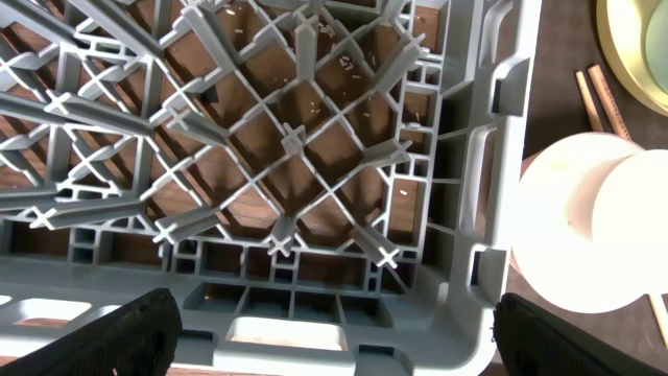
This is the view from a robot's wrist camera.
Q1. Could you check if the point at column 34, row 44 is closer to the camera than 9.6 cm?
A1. no

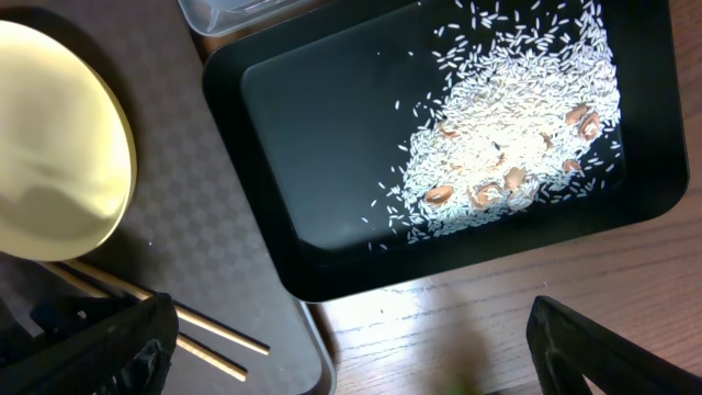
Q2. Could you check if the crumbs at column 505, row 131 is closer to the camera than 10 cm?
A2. no

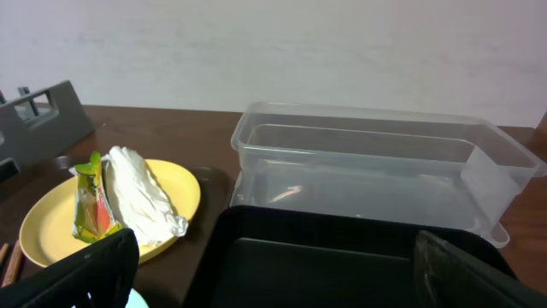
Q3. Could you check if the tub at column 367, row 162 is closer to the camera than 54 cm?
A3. yes

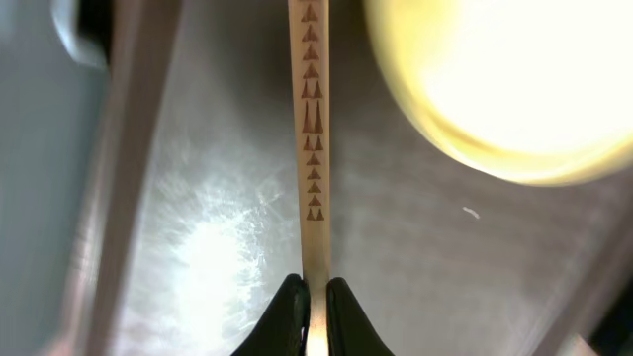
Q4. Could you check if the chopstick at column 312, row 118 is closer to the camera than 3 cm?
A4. no

